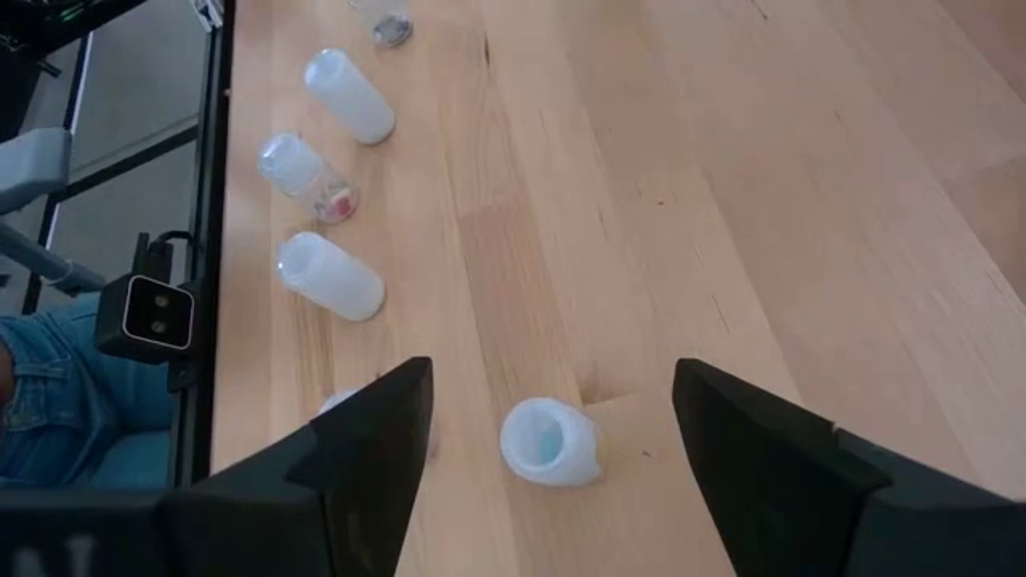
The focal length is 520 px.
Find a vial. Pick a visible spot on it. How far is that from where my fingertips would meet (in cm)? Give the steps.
Where the fingertips would meet: pixel (562, 377), depth ≈ 10.9 cm
Vial: pixel (305, 177), depth ≈ 31.5 cm
Forward = object depth - fingertip depth = 31.5 - 10.9 = 20.6 cm
Right of the fingertips ≈ -13.5 cm
Down from the fingertips ≈ -8.6 cm
Distance = √(forward² + right² + down²) = √(20.6² + (-13.5)² + (-8.6)²) = 26.1 cm
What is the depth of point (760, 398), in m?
0.086
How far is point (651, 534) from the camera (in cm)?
22.8
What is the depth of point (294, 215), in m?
0.373
